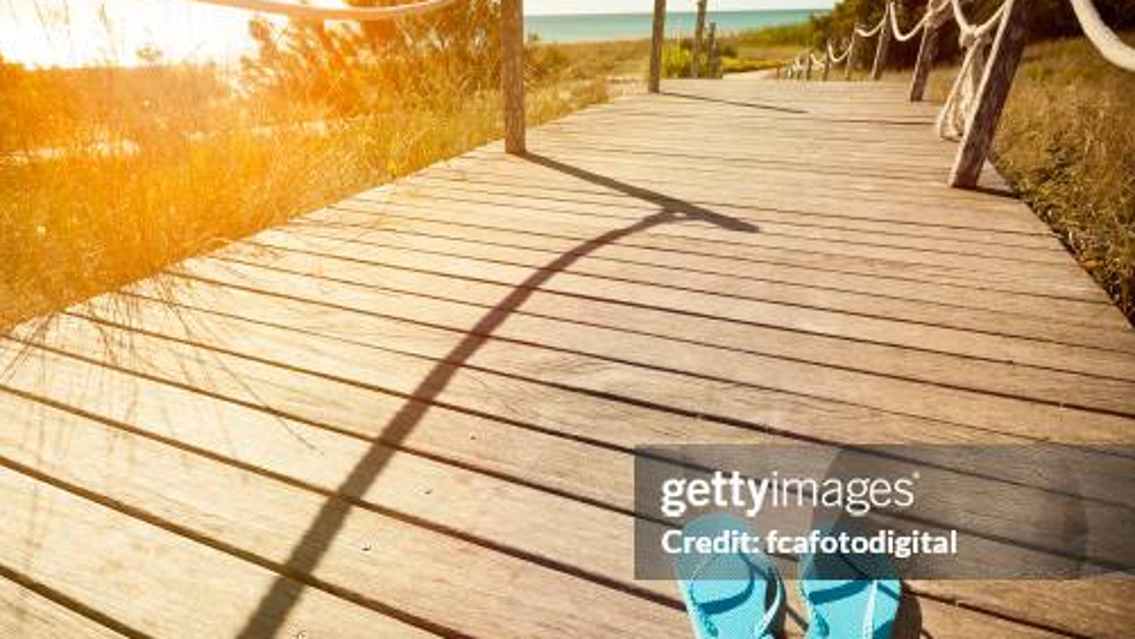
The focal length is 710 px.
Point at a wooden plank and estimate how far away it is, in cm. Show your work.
Location: (617, 384)
Edges: (100, 302), (1133, 492)
Size in the image = sqrt((1133 - 100)**2 + (492 - 302)**2) = 1050 px
Actual size ~ 169.2 cm
Distance from the camera = focal length * actual size / size in the image = 710 * 169.2 / 1050 = 114.4 cm
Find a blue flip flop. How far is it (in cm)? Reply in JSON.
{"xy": [737, 628], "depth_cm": 74.3}
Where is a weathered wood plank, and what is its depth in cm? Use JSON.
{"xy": [703, 350], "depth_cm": 119.1}
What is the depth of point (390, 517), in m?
0.88
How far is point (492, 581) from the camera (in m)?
0.80
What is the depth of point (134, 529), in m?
0.87
